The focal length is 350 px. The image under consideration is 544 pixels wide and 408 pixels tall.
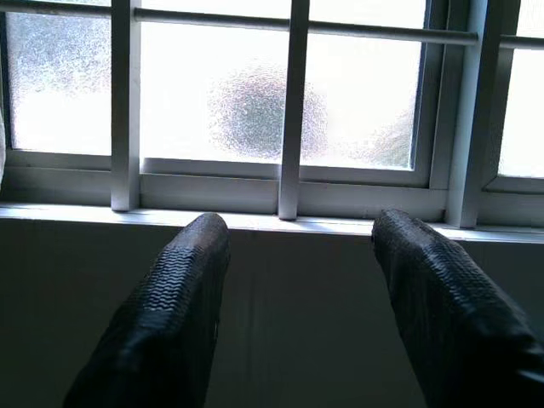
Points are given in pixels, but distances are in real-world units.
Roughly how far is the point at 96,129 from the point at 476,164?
0.430 metres

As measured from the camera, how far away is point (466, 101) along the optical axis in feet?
1.245

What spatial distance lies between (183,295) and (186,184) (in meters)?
0.342

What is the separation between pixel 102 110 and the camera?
15.46 inches

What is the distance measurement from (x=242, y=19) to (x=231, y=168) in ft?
0.526

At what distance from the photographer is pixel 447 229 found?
38.0 cm

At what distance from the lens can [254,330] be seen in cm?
33.7

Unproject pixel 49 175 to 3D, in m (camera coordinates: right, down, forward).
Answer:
(-0.250, -0.032, 0.386)

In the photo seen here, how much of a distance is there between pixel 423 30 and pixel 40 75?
16.91 inches

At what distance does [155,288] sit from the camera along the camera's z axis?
0.064 m

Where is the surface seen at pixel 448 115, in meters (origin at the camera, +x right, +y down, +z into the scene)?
(0.203, -0.102, 0.394)

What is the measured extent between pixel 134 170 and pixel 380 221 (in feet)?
1.101

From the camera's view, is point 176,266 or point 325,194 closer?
point 176,266

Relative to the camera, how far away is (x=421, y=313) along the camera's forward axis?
0.072m

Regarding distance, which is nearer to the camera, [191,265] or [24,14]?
[191,265]

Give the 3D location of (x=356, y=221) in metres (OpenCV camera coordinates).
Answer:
(0.094, 0.020, 0.386)

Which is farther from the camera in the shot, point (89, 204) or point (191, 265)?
point (89, 204)

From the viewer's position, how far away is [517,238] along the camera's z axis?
35.0cm

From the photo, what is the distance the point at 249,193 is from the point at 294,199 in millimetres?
53

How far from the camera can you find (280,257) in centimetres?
33.1

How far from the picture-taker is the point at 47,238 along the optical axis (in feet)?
1.062
